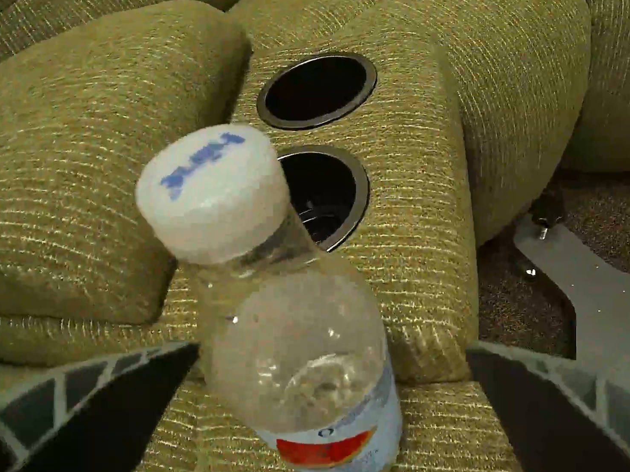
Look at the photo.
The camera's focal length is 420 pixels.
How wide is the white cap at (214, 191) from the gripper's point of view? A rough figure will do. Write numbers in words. three centimetres
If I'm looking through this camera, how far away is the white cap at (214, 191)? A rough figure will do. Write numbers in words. nine centimetres
